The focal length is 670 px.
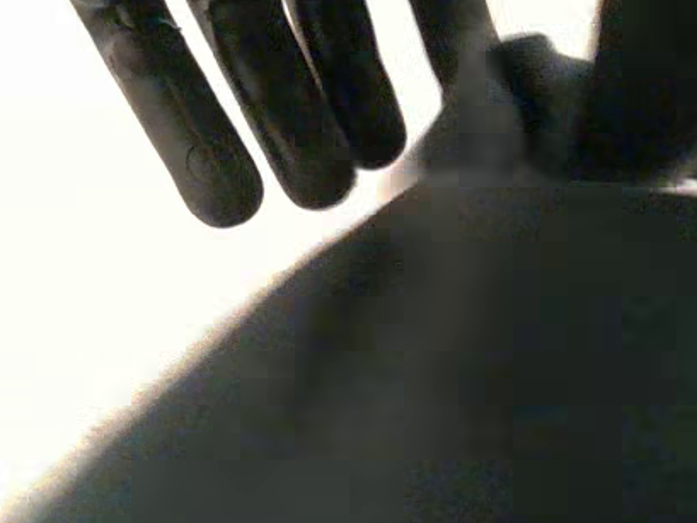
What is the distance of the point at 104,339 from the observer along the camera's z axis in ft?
2.18

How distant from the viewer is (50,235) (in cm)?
64.9

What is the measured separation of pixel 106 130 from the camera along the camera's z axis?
701 mm

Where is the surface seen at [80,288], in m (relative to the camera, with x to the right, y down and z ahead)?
(-0.252, 0.025, 0.659)

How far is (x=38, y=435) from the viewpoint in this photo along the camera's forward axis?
61.4 centimetres

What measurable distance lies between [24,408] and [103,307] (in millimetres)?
110

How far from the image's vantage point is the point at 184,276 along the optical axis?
72.8cm

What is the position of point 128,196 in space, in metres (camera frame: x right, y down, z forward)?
(-0.224, -0.067, 0.704)

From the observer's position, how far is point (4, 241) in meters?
0.62

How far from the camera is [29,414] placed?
2.011 ft

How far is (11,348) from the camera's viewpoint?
61.3 centimetres

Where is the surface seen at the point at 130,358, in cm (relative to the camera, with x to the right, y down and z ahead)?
(-21.1, 9.4, 67.8)

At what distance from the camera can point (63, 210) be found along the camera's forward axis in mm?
661

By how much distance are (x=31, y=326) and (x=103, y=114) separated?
0.22 meters

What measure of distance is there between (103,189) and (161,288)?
11.5cm
